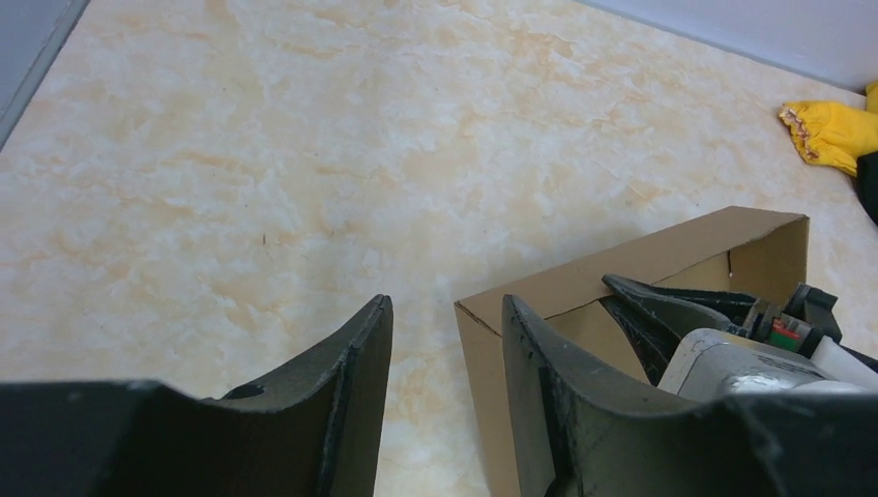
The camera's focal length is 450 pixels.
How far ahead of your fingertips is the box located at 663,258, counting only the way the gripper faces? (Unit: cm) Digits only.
10.3

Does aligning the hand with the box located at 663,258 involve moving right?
Yes

